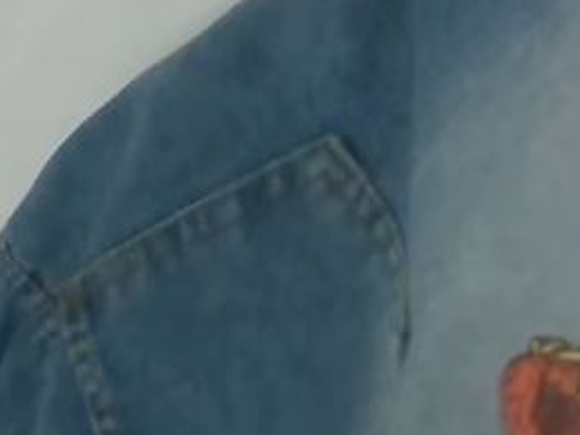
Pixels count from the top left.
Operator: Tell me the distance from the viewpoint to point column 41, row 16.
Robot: 438 mm
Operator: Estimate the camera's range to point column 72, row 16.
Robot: 422 mm
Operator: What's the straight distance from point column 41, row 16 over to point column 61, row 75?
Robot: 24 mm
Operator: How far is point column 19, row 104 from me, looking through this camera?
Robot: 449 mm
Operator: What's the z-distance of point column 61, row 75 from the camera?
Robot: 427 mm
